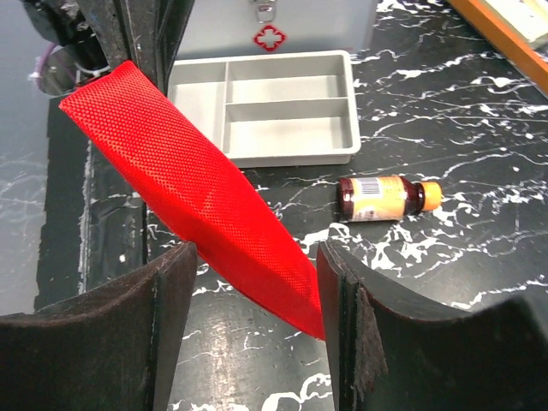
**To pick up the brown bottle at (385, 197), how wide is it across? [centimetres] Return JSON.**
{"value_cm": 4.3}

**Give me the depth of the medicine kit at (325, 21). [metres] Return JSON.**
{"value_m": 0.383}

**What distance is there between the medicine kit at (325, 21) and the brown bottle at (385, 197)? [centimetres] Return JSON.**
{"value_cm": 21.8}

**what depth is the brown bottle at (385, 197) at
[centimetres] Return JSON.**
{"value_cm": 31.9}

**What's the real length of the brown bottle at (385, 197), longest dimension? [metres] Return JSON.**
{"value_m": 0.102}

